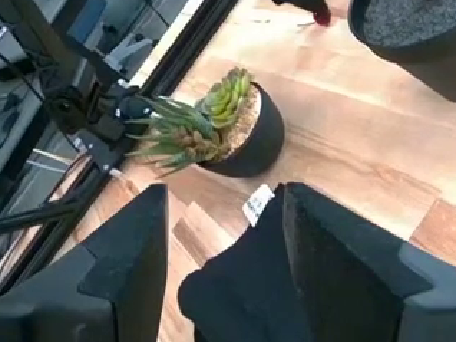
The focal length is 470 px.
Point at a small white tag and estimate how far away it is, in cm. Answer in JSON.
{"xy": [263, 194], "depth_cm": 45.7}
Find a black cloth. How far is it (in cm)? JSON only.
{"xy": [238, 295], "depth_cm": 38.9}
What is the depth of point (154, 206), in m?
0.091
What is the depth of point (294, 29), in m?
0.581
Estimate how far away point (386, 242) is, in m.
0.074
